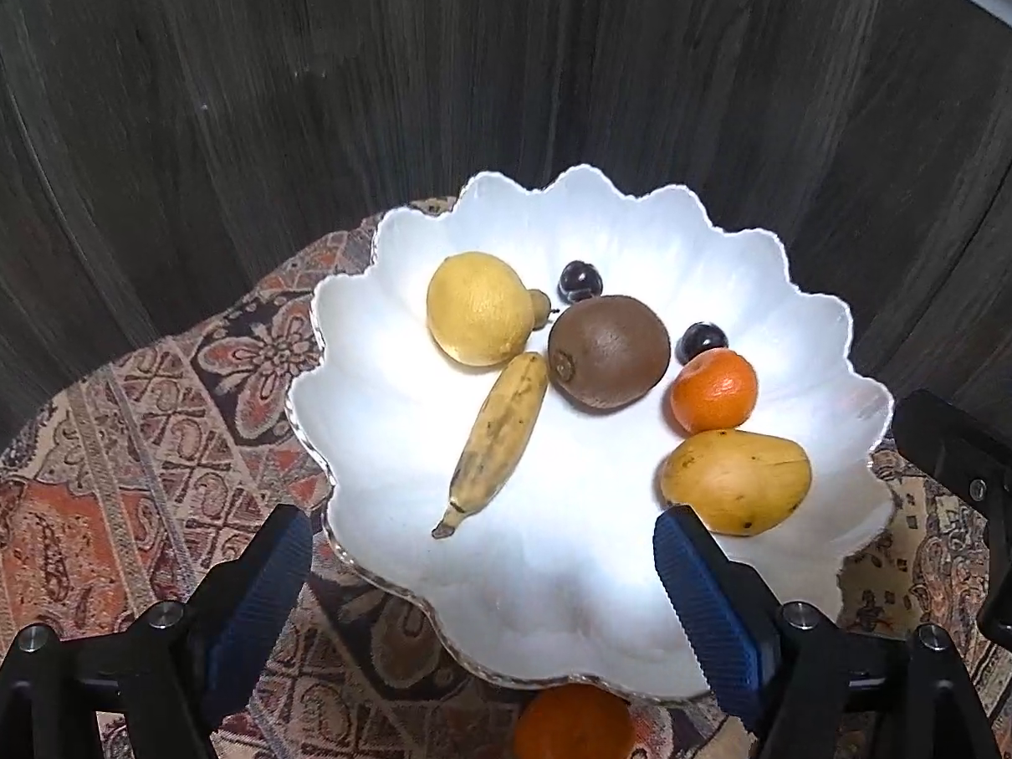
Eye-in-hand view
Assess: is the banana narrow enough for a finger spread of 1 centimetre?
Nope
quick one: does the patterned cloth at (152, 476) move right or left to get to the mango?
Right
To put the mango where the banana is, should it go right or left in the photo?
Left
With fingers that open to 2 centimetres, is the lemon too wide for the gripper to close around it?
Yep
